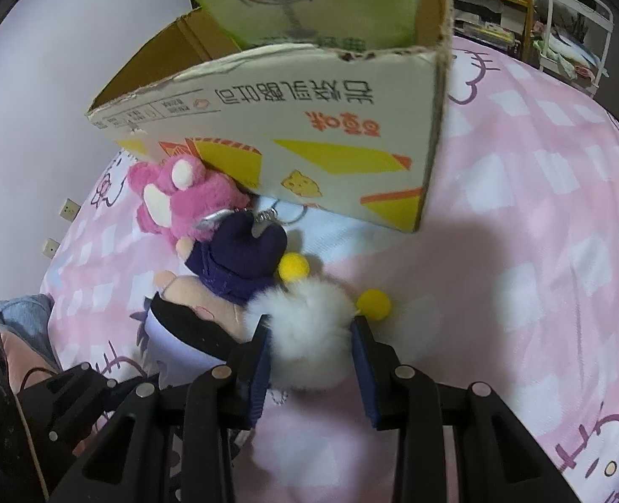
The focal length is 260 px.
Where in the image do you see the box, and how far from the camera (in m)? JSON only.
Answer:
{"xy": [314, 144], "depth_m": 0.097}

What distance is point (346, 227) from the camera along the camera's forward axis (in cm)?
15.5

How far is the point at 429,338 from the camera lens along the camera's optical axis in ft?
0.387

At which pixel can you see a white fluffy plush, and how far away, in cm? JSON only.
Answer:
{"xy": [309, 326], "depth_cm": 11.0}

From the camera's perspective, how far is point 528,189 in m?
0.121

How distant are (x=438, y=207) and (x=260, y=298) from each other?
11.2 centimetres

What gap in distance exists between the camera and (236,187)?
16.1 centimetres

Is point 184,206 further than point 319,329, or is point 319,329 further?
point 184,206

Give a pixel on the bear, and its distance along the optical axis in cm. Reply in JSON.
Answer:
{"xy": [178, 204], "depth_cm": 14.3}

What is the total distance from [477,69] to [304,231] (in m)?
0.239

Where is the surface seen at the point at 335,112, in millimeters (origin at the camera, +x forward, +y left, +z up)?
(75, -8, 44)

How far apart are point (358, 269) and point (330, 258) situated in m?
0.018

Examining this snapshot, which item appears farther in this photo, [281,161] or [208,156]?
[208,156]

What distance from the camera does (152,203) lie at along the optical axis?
16.3 cm

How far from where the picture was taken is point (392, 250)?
141mm

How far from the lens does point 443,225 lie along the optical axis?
0.444 feet

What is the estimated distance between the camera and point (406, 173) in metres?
0.093

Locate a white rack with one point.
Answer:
(568, 26)

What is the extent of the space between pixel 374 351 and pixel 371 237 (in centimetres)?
7.5

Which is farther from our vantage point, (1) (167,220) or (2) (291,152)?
(1) (167,220)

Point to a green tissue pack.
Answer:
(314, 6)

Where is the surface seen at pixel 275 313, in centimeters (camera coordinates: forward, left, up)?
(11.7, 1.6, -2.8)

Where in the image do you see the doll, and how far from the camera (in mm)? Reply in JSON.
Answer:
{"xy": [196, 314], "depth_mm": 117}
